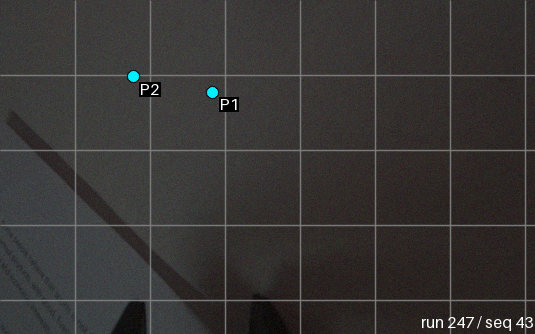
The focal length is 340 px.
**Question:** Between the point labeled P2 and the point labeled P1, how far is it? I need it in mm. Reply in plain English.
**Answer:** Taking depth into account, the point labeled P1 and the point labeled P2 are 36 millimeters apart.

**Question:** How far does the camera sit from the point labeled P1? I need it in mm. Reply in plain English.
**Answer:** The camera sees the point labeled P1 at a depth of 112 millimeters.

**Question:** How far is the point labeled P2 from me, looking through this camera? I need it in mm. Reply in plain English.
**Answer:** The point labeled P2 has a depth from the camera of 122 millimeters.

